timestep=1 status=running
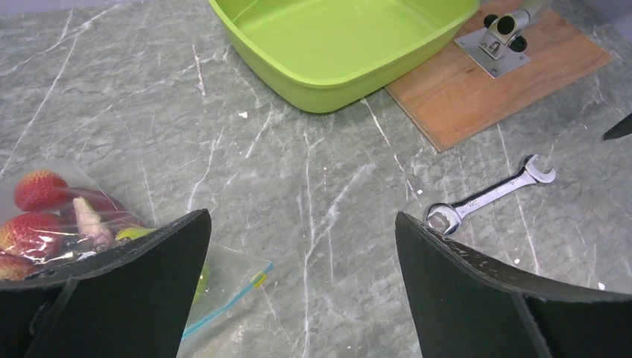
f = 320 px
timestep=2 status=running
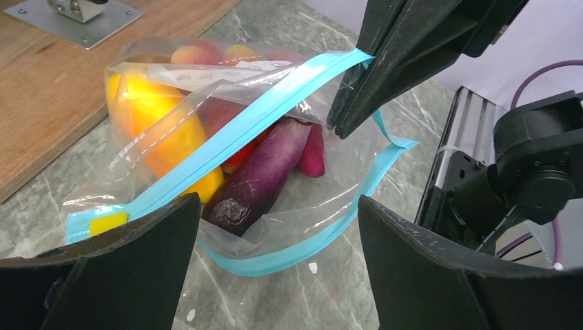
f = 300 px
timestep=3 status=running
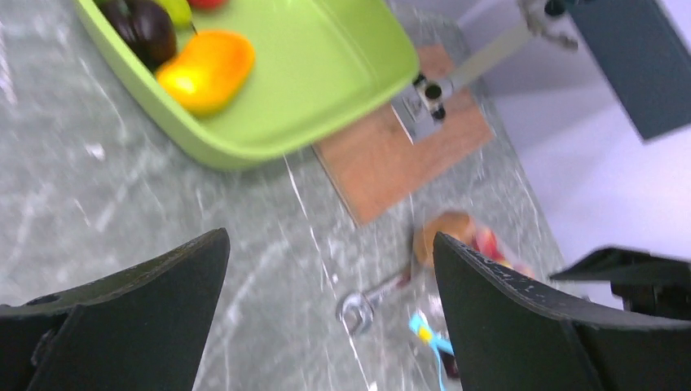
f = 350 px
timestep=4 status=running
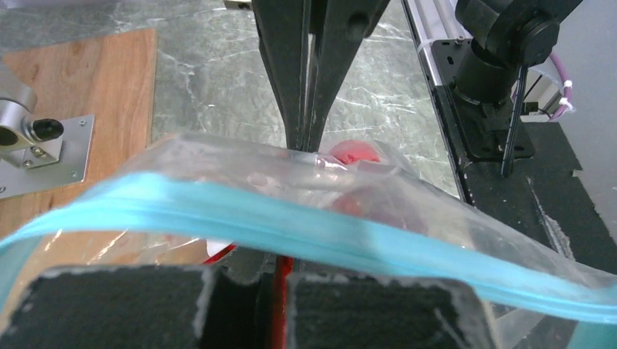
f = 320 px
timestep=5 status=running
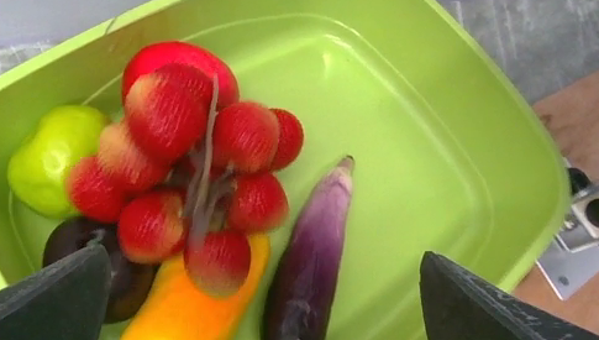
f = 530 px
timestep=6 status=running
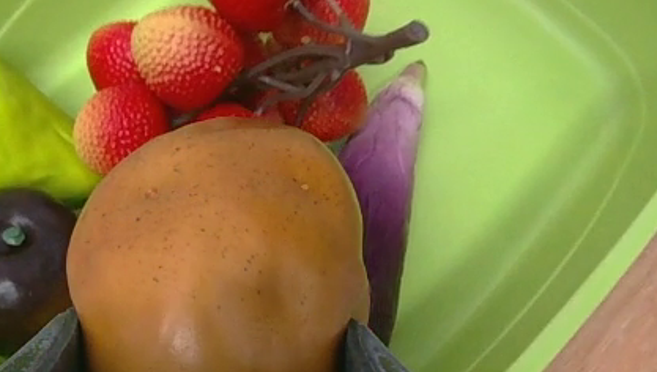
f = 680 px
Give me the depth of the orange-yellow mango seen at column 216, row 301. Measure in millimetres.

116 mm.

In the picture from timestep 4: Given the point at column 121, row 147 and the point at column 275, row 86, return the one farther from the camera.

The point at column 121, row 147.

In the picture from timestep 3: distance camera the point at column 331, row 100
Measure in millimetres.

466 mm.

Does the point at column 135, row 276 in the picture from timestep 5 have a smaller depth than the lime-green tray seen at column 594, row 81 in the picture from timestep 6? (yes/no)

Yes.

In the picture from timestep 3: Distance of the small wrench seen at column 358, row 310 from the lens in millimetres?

398 mm.

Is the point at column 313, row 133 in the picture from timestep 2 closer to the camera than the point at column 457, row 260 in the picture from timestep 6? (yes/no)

Yes.

